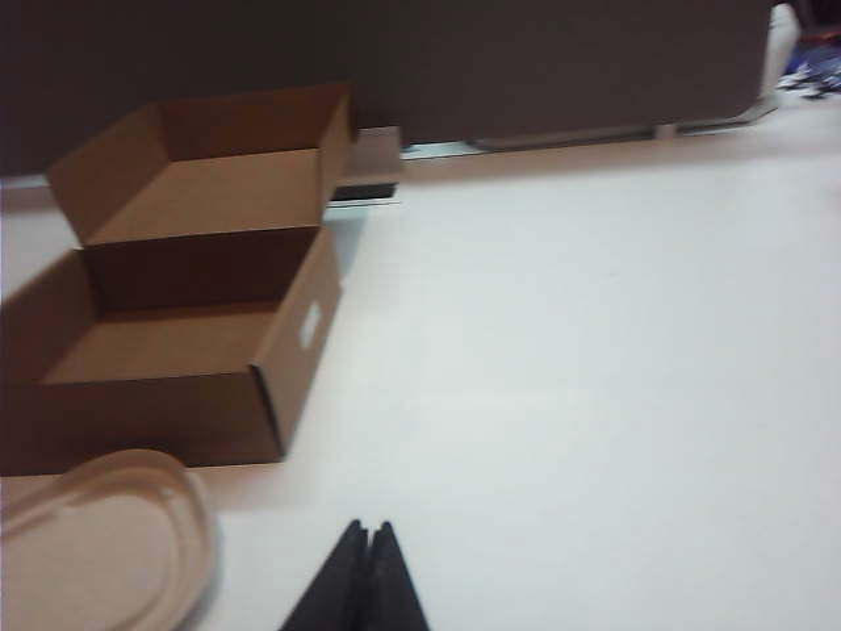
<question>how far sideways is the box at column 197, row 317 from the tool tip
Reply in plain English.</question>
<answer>Measured sideways from the fingers, the position of the box at column 197, row 317 is 7.1 in left.</answer>
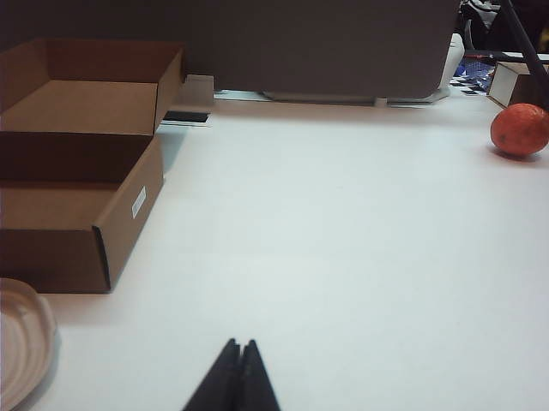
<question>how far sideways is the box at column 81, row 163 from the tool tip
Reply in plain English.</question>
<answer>Measured sideways from the fingers, the position of the box at column 81, row 163 is 8.9 in left.</answer>
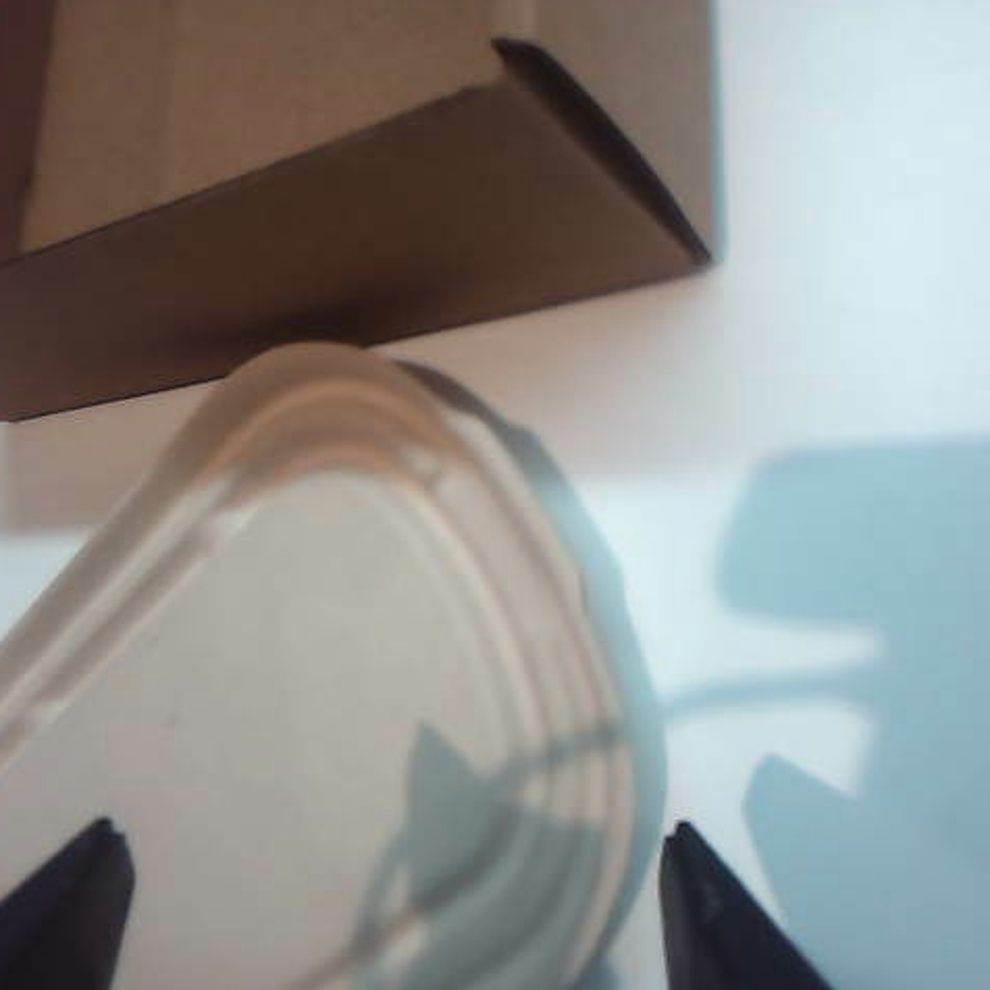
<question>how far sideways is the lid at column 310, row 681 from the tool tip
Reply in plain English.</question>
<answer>Measured sideways from the fingers, the position of the lid at column 310, row 681 is 1.0 in left.</answer>
